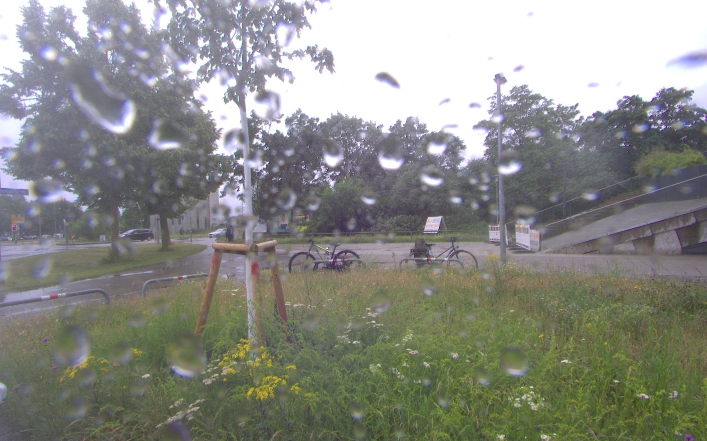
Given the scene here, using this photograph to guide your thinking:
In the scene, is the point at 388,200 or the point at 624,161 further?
the point at 388,200

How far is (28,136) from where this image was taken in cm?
1483

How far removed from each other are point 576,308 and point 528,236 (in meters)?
12.4

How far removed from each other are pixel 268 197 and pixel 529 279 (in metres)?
44.9

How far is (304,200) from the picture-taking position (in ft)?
157

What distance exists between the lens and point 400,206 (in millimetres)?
41919

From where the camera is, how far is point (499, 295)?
19.2 feet

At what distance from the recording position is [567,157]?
127 ft

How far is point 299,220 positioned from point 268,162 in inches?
459

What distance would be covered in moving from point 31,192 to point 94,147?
256 centimetres

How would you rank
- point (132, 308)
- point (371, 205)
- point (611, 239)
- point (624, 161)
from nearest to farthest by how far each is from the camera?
point (132, 308) < point (611, 239) < point (624, 161) < point (371, 205)

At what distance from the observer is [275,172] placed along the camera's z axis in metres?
48.1

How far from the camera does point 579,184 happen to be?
121 ft

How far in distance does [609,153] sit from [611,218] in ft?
85.6

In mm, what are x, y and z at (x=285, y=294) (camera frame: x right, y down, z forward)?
(-1103, 1166, 6312)

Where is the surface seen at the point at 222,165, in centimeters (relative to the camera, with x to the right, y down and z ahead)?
(-979, -395, 2924)

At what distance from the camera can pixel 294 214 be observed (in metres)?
48.5

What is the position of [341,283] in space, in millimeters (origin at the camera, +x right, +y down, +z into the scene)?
(-228, 1160, 7450)

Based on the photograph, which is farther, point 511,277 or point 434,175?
point 434,175

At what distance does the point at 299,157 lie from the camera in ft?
168

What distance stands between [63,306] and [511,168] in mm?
39610

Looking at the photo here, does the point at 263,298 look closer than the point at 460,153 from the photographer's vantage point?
Yes

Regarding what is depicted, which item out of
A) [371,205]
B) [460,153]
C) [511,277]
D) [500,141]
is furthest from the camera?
[460,153]
